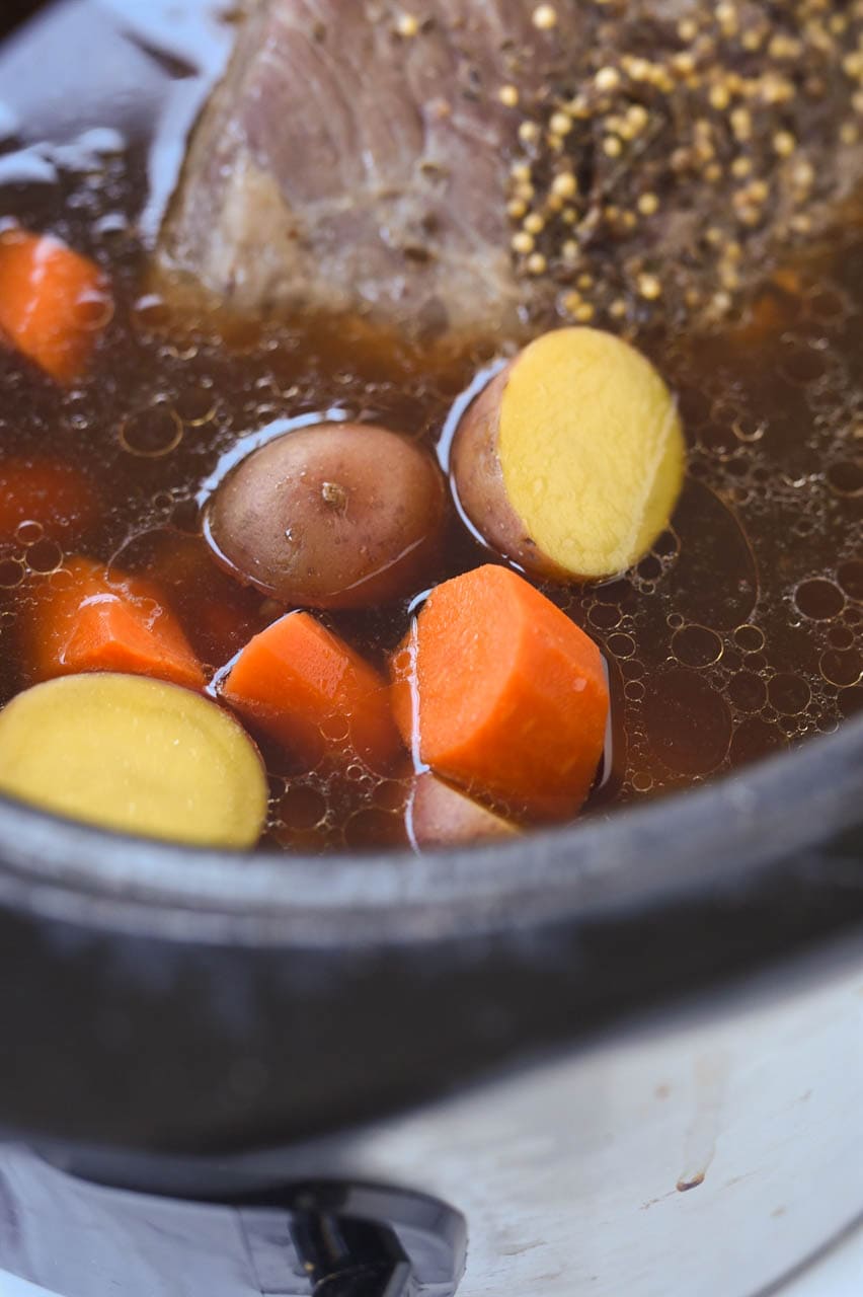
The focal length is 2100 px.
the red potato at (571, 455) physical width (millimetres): 43
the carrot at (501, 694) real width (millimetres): 33
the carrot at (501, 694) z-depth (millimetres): 326
